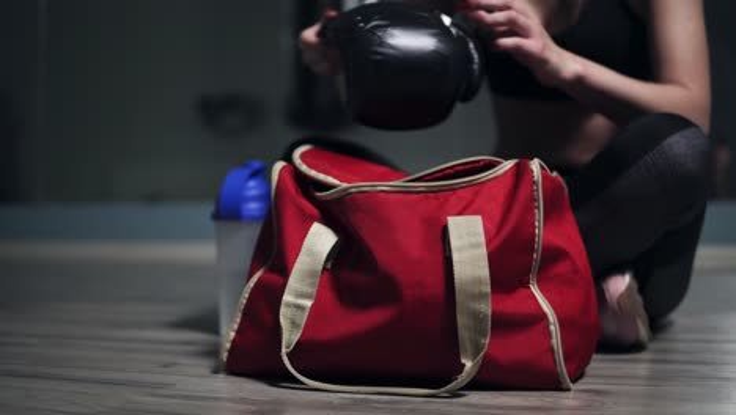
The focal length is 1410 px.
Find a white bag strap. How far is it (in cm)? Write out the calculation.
Pixel: (463, 299)
Edges: (282, 305), (489, 297)
Apparent span = sqrt((489 - 282)^2 + (305 - 297)^2) = 207 px
Real span ≈ 22.3 cm
Depth = focal length * real span / apparent span = 1410 * 22.3 / 207 = 151.9 cm
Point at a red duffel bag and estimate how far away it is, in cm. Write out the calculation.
Pixel: (415, 279)
Edges: (249, 279), (592, 279)
Apparent span = 592 - 249 = 343 px
Real span ≈ 37.7 cm
Depth = focal length * real span / apparent span = 1410 * 37.7 / 343 = 155.0 cm
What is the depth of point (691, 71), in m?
1.779
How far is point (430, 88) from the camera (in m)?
1.641
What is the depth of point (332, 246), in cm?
157.1
